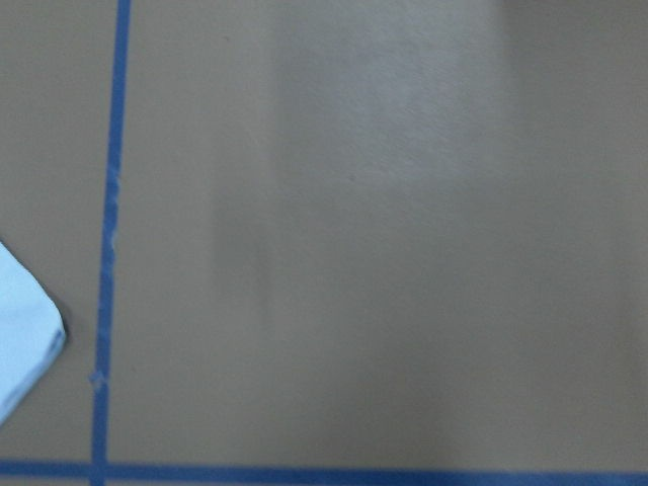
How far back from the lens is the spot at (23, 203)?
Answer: I'd estimate 31.2 cm.
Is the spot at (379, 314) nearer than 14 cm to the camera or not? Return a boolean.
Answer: False
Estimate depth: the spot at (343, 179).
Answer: Around 28.2 cm.
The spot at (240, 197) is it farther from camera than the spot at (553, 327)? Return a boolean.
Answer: True
